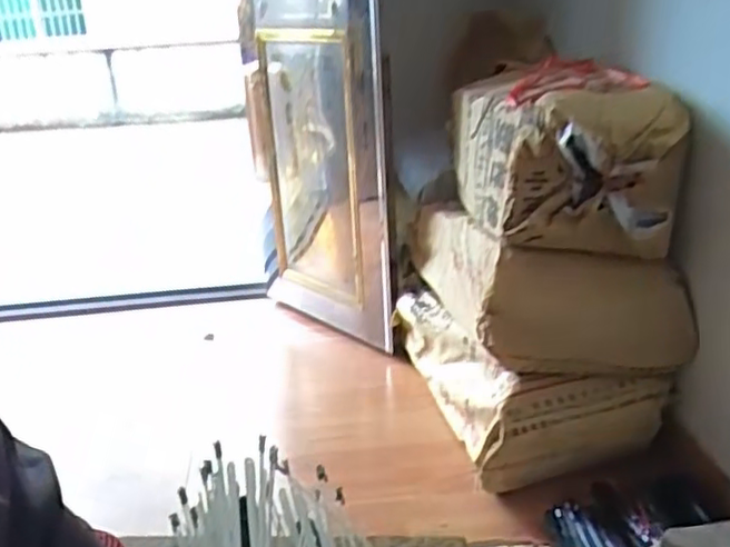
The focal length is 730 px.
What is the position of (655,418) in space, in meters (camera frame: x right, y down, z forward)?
(0.625, 0.313, 1.620)

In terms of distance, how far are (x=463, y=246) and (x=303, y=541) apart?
104.9cm

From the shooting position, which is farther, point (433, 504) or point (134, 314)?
point (134, 314)

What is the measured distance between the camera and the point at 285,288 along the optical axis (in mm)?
2732

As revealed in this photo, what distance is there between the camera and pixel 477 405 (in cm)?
170.7

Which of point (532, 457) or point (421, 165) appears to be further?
point (421, 165)

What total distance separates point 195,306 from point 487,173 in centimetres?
161.8

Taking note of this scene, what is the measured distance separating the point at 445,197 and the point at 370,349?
57.5cm

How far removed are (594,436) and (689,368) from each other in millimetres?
246

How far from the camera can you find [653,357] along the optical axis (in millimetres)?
1495

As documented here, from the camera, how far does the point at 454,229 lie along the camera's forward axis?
173.7 cm

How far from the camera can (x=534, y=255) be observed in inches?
58.51

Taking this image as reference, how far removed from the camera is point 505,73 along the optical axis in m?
1.655

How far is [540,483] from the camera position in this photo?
64.74 inches

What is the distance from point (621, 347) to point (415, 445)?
622 millimetres

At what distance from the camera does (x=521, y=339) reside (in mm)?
1501

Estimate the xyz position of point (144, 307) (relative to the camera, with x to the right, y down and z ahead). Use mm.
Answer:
(-864, 133, 2821)

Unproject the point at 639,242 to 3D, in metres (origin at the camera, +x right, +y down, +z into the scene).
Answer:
(0.525, -0.059, 1.443)

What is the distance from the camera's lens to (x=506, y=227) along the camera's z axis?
57.21 inches

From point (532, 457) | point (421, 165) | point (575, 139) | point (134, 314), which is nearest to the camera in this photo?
point (575, 139)

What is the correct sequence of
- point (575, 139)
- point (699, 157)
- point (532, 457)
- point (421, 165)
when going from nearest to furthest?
point (575, 139), point (699, 157), point (532, 457), point (421, 165)

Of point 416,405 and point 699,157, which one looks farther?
point 416,405

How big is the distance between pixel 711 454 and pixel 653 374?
0.251 metres
